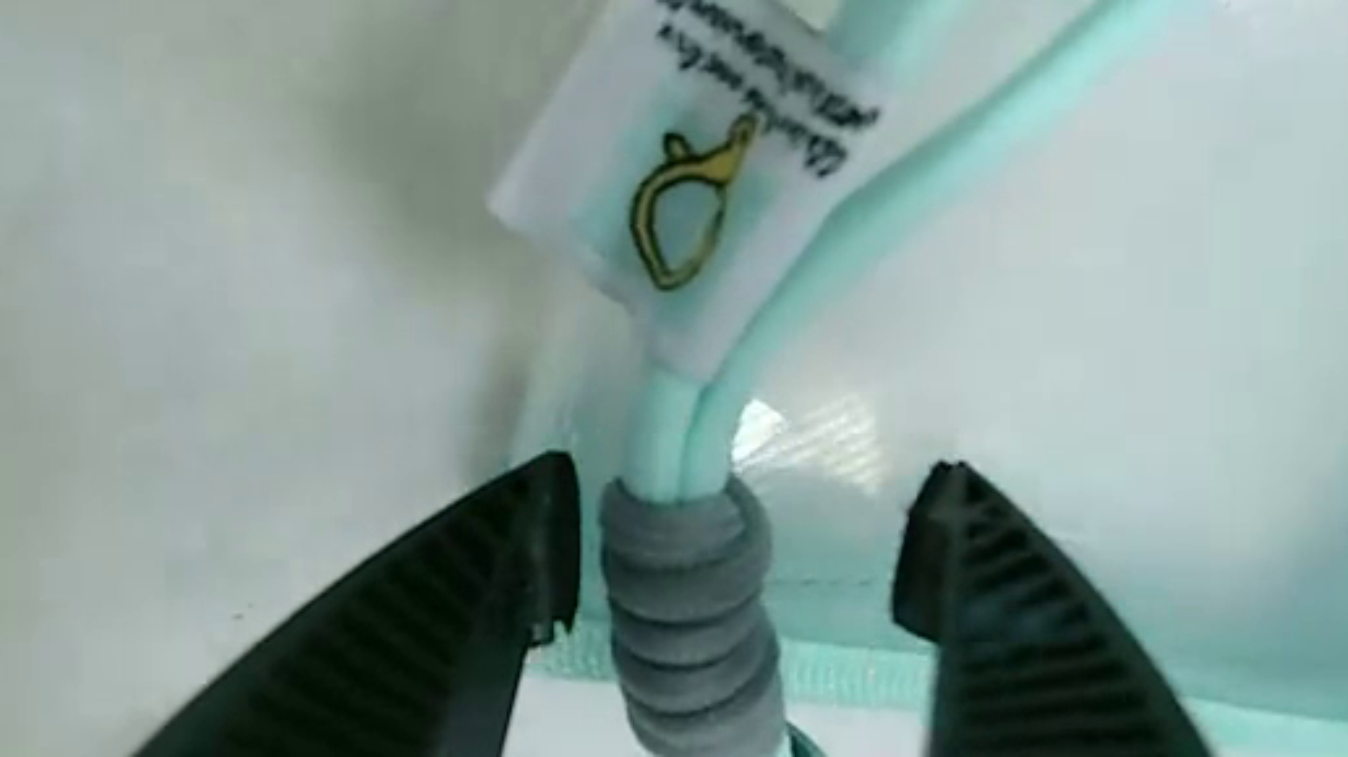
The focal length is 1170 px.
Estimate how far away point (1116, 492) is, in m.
0.161
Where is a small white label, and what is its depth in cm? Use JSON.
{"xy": [696, 139], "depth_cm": 10.9}
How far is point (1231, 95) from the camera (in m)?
0.141
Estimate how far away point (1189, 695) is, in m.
0.170
